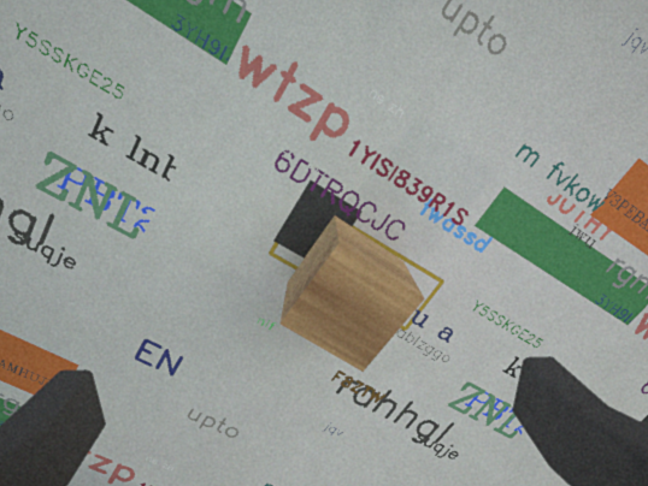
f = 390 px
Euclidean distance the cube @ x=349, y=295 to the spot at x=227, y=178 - 7.2 cm
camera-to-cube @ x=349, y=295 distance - 14.2 cm
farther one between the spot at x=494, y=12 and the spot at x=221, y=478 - the spot at x=221, y=478
